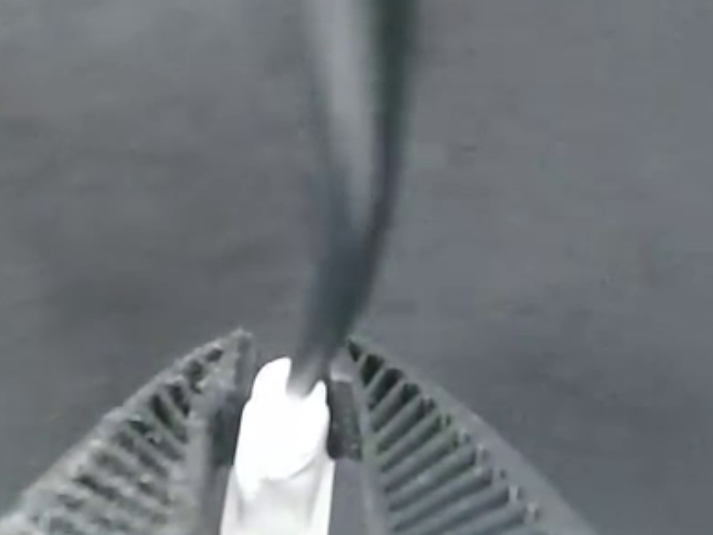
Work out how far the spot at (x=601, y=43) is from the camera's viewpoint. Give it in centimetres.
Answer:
20.6
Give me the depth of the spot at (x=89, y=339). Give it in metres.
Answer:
0.187
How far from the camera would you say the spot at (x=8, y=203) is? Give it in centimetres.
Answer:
19.7
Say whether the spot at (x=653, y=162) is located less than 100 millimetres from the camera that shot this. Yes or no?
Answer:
No
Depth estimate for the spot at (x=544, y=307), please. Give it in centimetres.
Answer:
18.7
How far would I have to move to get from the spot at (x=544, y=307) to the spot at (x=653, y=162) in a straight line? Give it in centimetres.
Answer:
4.4
